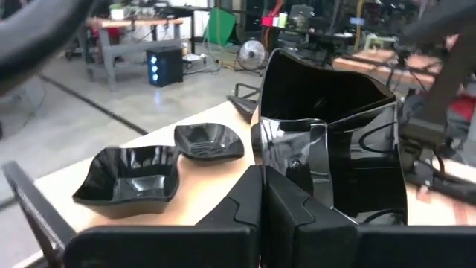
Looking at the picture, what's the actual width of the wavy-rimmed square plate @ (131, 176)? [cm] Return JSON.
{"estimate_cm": 8.5}
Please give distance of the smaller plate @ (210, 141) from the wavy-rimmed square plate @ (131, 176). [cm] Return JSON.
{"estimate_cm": 10.9}
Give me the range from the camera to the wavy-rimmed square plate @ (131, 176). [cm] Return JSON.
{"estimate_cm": 26.0}
